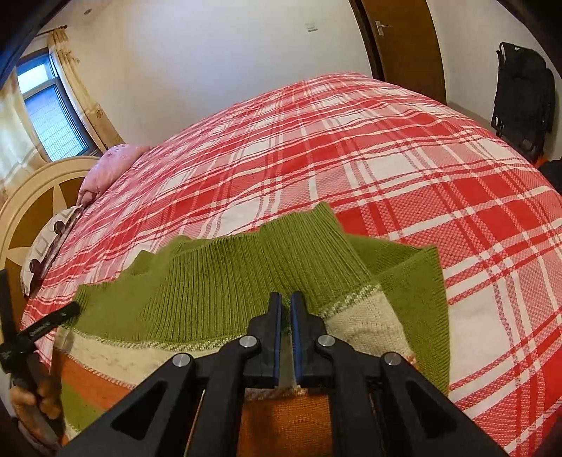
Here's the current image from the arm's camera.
**In three-dimensional space, how far apart are pixel [314, 327] and pixel [303, 113]?**
About 436 mm.

**Pixel [279, 142] and pixel [138, 105]: which one is nearer to the camera?**
Looks like pixel [279, 142].

**How far back from the lens is pixel [458, 268]?**
Maybe 100 mm.

